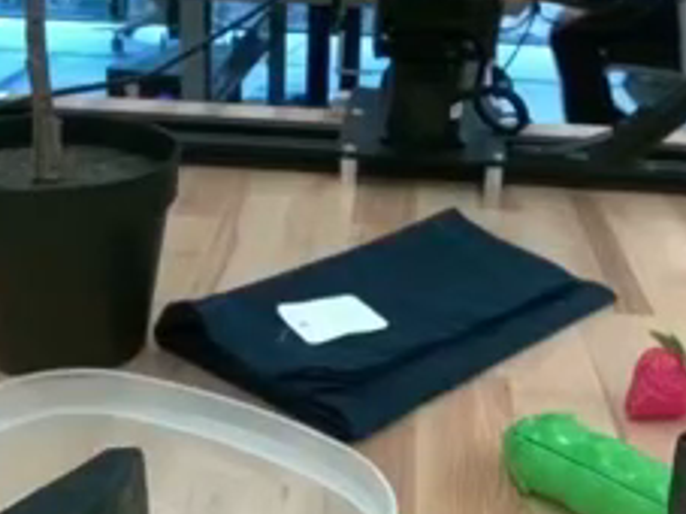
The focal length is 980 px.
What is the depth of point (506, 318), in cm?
51.8
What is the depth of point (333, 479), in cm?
31.7
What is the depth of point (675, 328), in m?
0.528
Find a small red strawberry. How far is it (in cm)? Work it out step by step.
Location: (666, 385)
Opposite edges: (670, 337), (670, 418)
Apparent size = 418 - 337 = 81 px
Physical size ≈ 3.6 cm
Depth = focal length · physical size / apparent size = 980 · 3.6 / 81 = 43.6 cm
